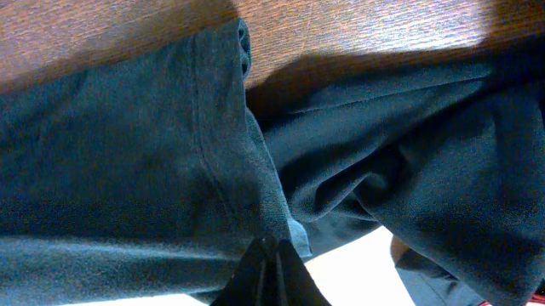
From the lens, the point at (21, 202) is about 15.5 cm away.
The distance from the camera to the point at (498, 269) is 11.4 cm.
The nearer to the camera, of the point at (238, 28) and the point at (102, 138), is the point at (238, 28).
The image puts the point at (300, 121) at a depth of 12.8 cm.
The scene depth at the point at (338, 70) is 13.9 cm.
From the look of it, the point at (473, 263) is 11.6 cm from the camera.
